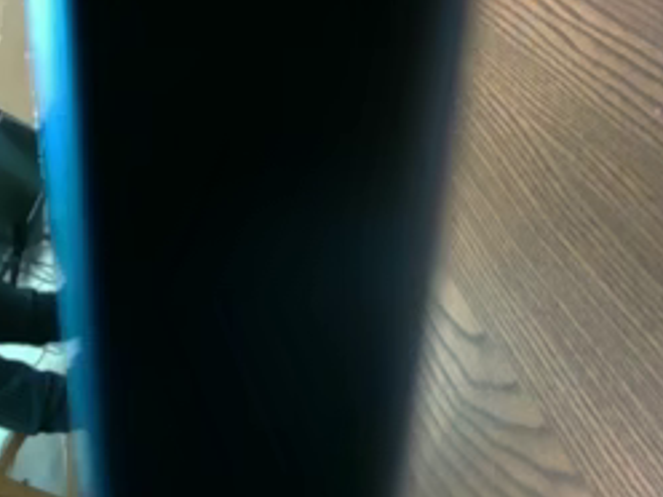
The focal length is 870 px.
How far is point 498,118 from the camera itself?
564 millimetres

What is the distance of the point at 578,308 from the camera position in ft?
1.510

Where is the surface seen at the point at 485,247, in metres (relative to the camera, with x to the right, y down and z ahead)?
(0.084, 0.000, 0.527)

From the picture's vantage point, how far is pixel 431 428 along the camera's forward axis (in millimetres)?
498

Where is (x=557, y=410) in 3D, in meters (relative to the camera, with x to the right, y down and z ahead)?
(0.104, 0.078, 0.444)

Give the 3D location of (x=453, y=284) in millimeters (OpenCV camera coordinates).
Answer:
(68, 21, 533)

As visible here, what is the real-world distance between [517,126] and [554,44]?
0.054 m

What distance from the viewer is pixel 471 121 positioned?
58.3cm

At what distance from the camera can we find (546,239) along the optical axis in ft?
1.625

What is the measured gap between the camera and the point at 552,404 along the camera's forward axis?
447mm

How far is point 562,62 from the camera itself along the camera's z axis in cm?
54.2

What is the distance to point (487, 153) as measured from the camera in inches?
22.02

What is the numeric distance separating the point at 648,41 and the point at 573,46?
0.050 m

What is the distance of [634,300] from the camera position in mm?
439
